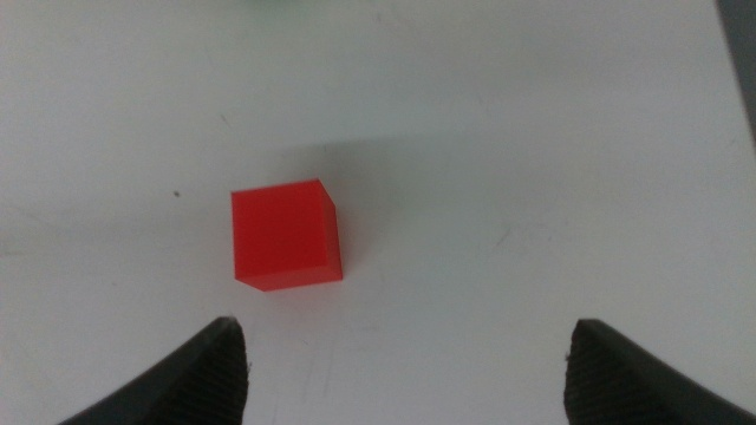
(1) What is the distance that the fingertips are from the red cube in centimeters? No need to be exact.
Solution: 16
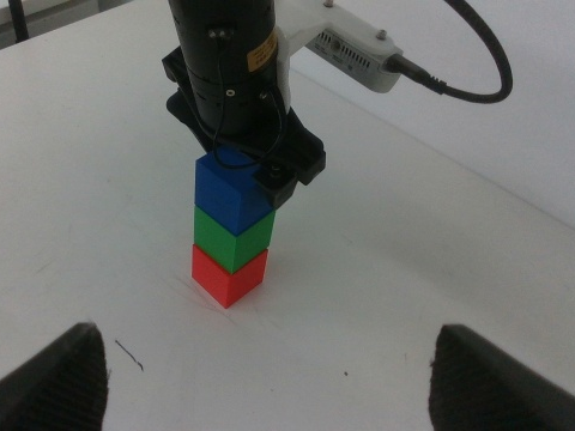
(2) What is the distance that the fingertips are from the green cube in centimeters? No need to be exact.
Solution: 33
